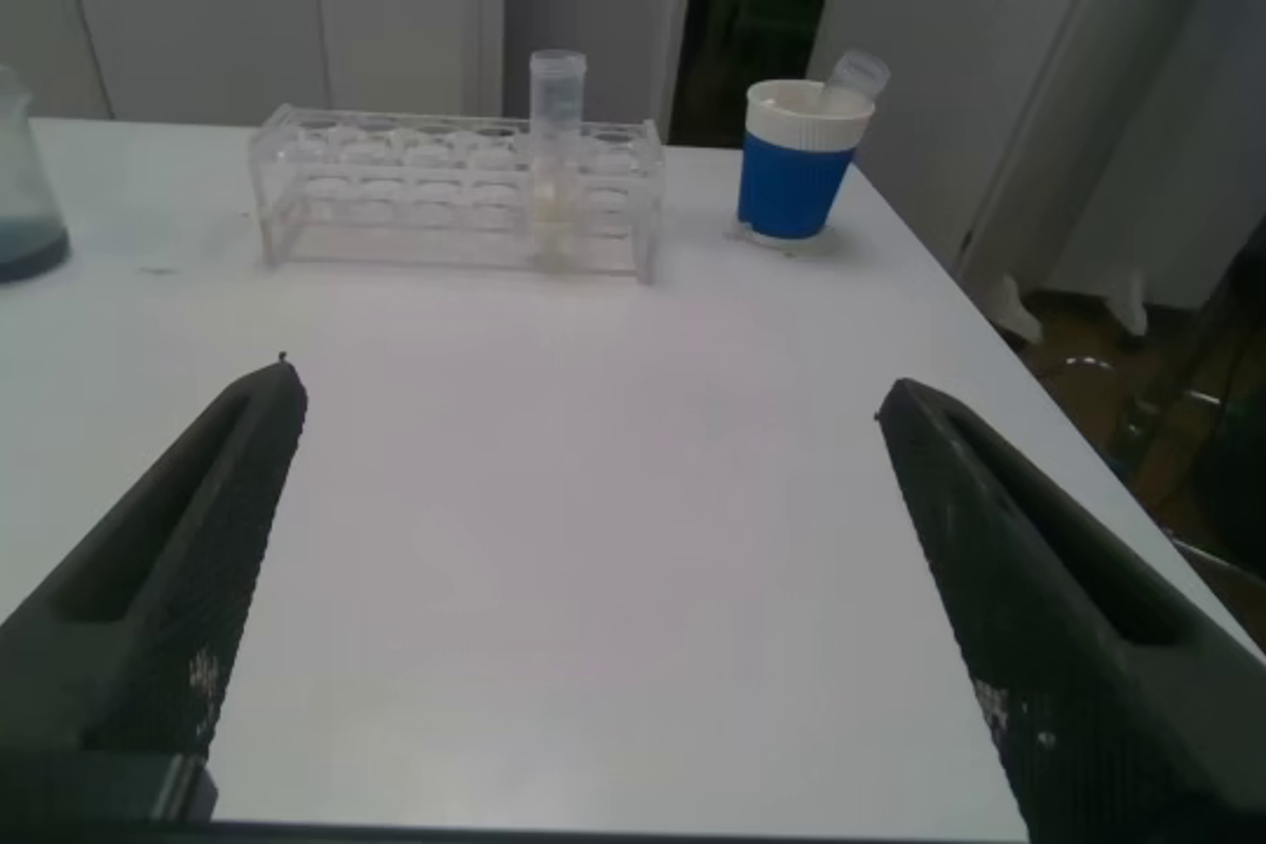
range to the cup at (802, 137) (inches):
18.0
the cup at (802, 137) width (inches):
2.5
length estimate for the cup at (802, 137) (inches):
4.0
